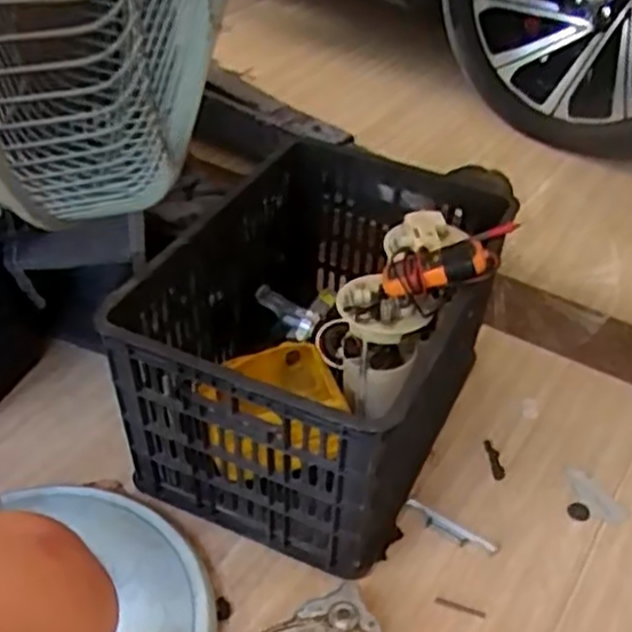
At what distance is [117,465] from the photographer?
3.052 feet

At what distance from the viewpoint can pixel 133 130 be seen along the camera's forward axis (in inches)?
11.93

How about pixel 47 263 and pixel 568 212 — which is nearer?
pixel 47 263

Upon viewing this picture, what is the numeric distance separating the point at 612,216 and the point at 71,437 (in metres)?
1.054

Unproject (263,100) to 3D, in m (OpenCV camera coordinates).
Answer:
(-0.092, -0.373, 1.406)

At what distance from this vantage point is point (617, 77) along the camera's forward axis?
1.527 metres

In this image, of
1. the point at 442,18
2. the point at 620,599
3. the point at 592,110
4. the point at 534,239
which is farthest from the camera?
the point at 442,18

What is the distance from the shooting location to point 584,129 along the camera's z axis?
62.84 inches

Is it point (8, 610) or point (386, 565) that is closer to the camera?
point (8, 610)

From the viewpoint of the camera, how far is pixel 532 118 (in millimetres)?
1649

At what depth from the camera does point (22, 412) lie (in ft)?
3.339

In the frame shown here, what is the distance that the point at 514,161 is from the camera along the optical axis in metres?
1.583

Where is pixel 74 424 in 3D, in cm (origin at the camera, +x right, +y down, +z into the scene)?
(-32.3, 14.8, 101.1)

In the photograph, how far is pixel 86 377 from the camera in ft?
3.433

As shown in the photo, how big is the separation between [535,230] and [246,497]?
80.2 cm

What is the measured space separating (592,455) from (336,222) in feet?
1.594

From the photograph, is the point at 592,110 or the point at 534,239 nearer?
the point at 534,239

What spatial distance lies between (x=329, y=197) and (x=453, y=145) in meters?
0.591

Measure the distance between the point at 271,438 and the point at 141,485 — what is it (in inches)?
9.97

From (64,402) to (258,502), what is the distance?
1.149ft

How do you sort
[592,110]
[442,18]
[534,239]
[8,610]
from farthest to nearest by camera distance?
1. [442,18]
2. [592,110]
3. [534,239]
4. [8,610]

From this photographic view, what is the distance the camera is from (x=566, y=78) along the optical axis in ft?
5.158

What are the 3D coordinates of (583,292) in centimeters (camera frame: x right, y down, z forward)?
(44.6, -3.6, 127.2)
